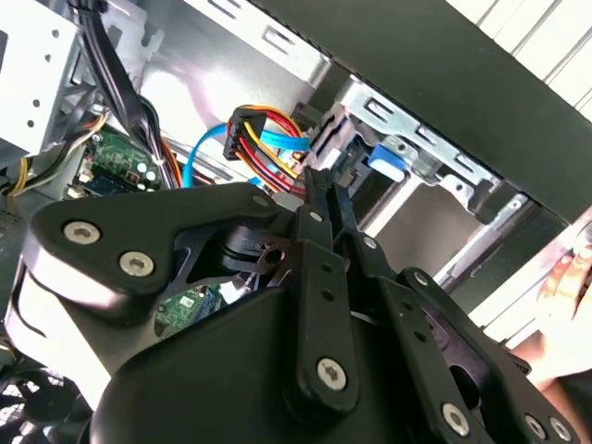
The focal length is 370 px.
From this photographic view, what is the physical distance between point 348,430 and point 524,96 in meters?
0.135

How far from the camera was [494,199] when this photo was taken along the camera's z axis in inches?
6.42

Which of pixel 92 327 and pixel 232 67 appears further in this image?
pixel 232 67

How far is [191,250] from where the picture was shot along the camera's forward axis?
9.3 cm

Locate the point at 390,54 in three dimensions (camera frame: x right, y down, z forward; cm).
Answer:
(3.4, -5.9, 13.0)

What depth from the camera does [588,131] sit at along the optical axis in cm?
14.4

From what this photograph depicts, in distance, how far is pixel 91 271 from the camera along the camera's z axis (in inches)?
2.54

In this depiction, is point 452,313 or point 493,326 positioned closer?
point 452,313

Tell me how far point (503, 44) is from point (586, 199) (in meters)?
0.183

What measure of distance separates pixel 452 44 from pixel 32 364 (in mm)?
419

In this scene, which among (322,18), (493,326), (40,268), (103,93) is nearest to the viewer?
(40,268)

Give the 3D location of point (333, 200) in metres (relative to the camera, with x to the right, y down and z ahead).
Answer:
(0.015, -0.008, 0.147)

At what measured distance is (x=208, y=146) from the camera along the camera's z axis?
1.067ft

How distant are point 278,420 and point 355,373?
0.054 ft

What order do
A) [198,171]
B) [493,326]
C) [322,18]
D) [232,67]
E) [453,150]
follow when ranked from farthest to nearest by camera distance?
[493,326] → [198,171] → [232,67] → [453,150] → [322,18]

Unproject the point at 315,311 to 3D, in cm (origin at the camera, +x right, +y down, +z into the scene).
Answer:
(0.4, 1.9, 7.7)

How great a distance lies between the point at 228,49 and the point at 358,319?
26.2cm

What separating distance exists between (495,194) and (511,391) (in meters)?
0.101

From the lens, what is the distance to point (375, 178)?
176mm

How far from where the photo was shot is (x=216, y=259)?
4.32 inches

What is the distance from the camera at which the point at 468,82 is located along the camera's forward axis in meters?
0.135

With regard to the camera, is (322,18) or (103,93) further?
(103,93)

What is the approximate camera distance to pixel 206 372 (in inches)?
2.46
